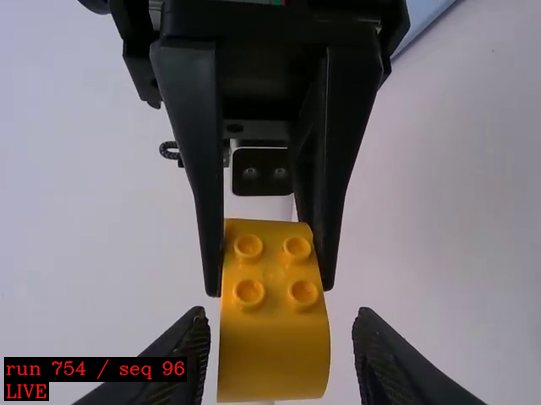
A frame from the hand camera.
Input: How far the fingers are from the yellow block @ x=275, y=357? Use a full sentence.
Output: The yellow block @ x=275, y=357 is located 9 millimeters from the end effector's fingertips.
